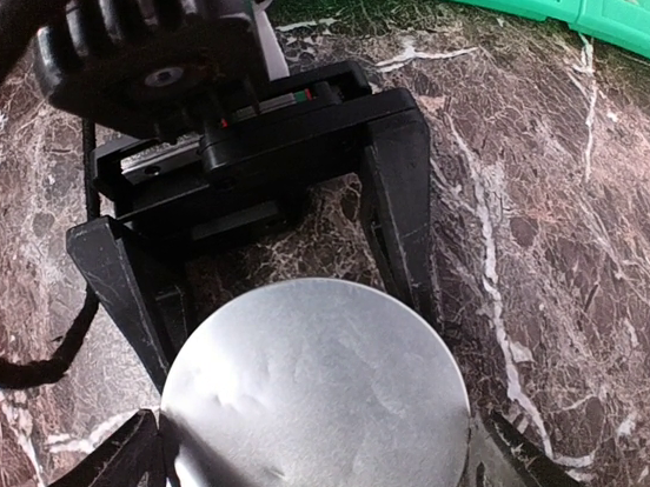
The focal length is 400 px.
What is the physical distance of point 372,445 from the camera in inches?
3.58

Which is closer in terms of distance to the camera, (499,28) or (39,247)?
(39,247)

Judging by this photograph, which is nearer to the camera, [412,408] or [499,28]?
[412,408]

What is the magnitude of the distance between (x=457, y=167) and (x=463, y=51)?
0.089m

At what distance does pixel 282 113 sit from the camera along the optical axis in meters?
0.118

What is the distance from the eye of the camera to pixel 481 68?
218 millimetres

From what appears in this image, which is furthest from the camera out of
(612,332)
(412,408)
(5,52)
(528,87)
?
(528,87)

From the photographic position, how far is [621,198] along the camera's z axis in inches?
7.35

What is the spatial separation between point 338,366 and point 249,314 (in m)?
0.027

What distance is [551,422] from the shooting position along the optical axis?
0.151 m

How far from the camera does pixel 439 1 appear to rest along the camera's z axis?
0.790 feet

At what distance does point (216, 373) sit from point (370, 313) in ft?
0.141

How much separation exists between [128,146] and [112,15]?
0.083 metres

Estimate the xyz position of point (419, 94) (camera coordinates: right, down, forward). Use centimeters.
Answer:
(5.3, -8.3, 21.1)

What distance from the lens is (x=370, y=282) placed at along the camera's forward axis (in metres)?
0.176

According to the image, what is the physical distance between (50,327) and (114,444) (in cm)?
13.6

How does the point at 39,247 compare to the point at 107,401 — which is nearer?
the point at 107,401

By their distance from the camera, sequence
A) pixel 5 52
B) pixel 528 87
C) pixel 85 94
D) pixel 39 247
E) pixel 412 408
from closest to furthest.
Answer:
pixel 5 52, pixel 85 94, pixel 412 408, pixel 39 247, pixel 528 87

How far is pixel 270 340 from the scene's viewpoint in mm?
101

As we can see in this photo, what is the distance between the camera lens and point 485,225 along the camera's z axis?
18.4cm

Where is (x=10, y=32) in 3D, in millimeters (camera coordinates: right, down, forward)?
(-44, -29, 39)

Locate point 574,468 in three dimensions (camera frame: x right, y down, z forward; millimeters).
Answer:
(115, 104, 142)

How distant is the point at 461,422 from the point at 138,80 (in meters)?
0.107
